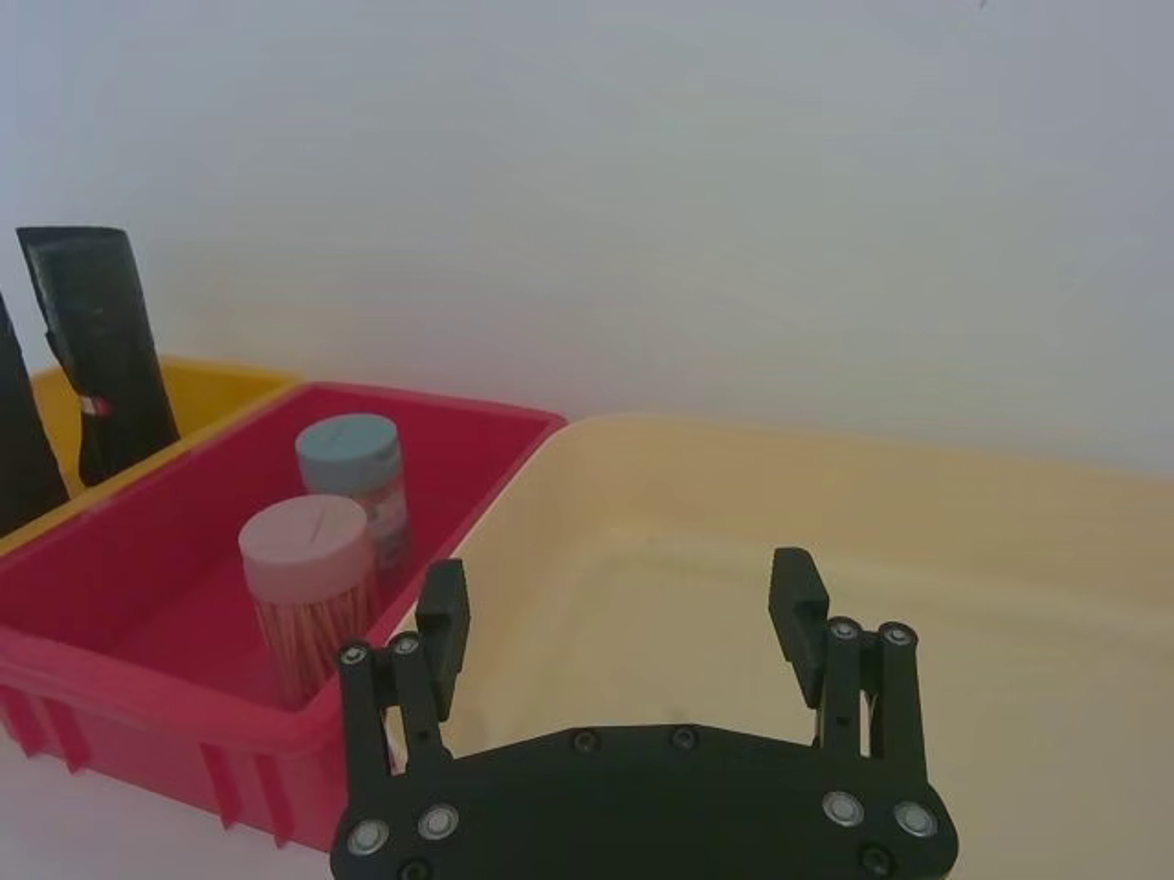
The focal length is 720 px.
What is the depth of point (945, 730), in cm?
30.5
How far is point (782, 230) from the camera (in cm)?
36.3
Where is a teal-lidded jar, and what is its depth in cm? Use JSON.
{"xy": [349, 453], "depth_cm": 34.4}
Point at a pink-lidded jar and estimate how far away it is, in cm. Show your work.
Pixel: (307, 550)
Endpoints: (258, 610), (375, 586)
Size in the image = sqrt((375 - 258)**2 + (610 - 586)**2) = 119 px
Actual size ~ 4.5 cm
Depth = focal length * actual size / size in the image = 720 * 4.5 / 119 = 27.2 cm
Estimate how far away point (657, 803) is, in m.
0.10
